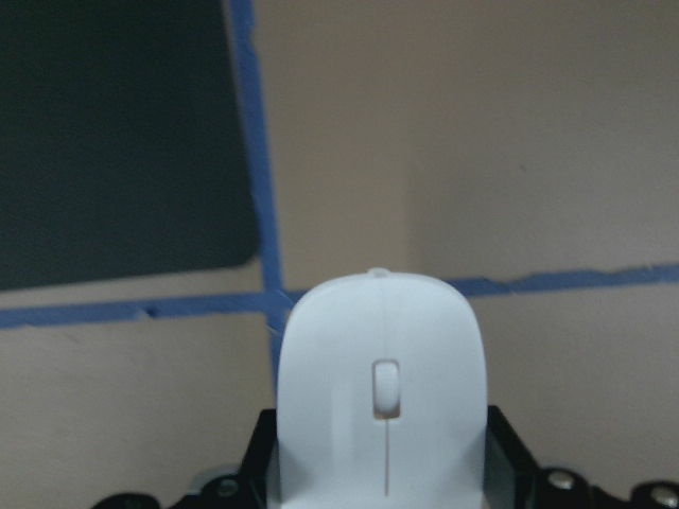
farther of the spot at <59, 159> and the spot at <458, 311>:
the spot at <59, 159>
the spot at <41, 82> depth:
203 mm
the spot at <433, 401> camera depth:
134 mm
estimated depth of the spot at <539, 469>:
115 mm
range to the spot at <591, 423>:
263 mm
